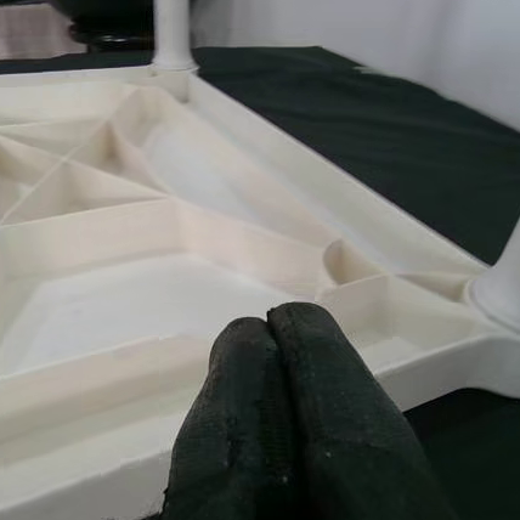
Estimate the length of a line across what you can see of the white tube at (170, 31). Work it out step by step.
True span ≈ 3.5 cm
Edges: (156, 31), (190, 31)
Apparent span = 190 − 156 = 34 px
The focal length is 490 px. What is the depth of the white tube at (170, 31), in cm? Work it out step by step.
Distance = focal length × true span / apparent span = 490 × 3.5 / 34 = 50.4 cm
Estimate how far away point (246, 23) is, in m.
0.91
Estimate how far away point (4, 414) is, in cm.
16.8
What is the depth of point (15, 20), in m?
1.00
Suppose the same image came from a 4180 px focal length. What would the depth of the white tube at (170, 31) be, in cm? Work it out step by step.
Distance = focal length × true span / apparent span = 4180 × 3.5 / 34 = 430.3 cm
